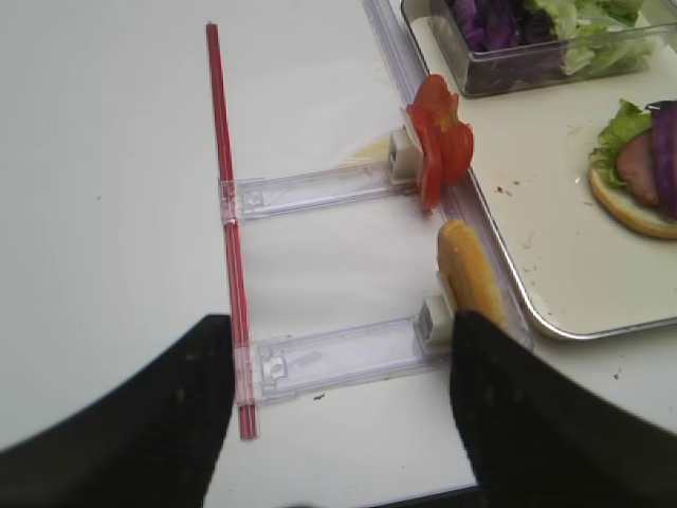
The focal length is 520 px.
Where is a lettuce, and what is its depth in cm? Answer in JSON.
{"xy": [630, 121], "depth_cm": 40.6}
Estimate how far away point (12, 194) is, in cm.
41.6
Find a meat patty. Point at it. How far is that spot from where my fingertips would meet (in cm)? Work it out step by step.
Where the fingertips would meet: at (343, 349), depth ≈ 12.1 cm
Meat patty: at (633, 163), depth ≈ 37.7 cm
Forward = object depth − fingertip depth = 37.7 − 12.1 = 25.6 cm
Right of the fingertips ≈ 21.1 cm
Down from the fingertips ≈ -7.6 cm
Total distance = √(forward² + right² + down²) = √(25.6² + 21.1² + (-7.6)²) = 34.0 cm
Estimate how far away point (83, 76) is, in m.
0.491
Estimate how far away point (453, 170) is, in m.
0.365
